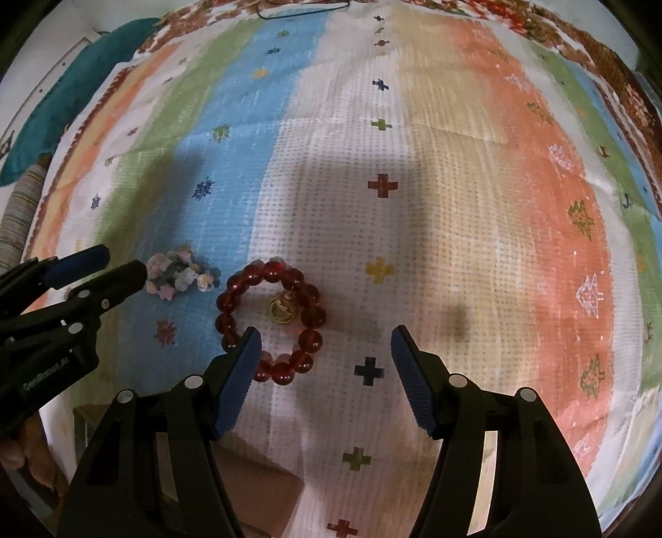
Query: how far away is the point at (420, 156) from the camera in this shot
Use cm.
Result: about 16.1 cm
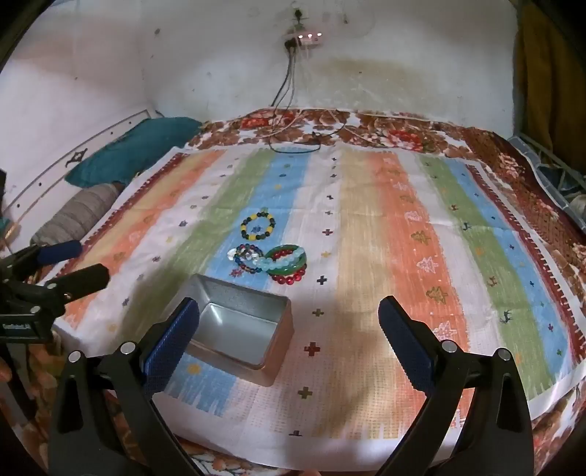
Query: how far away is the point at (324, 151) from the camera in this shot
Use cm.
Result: about 72.1 cm
